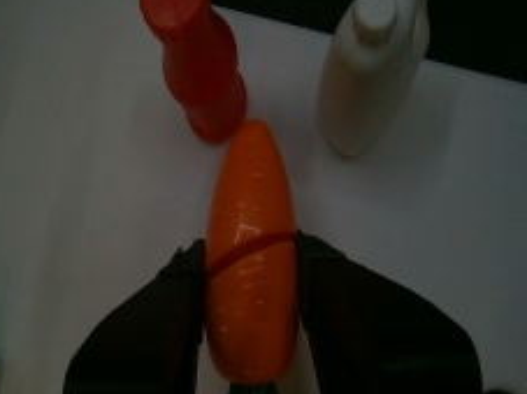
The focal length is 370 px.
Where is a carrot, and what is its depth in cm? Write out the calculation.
Position in the image: (251, 323)
Endpoints: (207, 273), (296, 273)
Apparent span = 296 - 207 = 89 px
Real span ≈ 2.9 cm
Depth = focal length × real span / apparent span = 370 × 2.9 / 89 = 12.1 cm
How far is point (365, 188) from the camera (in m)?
0.161
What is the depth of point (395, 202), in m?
0.157
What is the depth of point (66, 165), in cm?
19.2
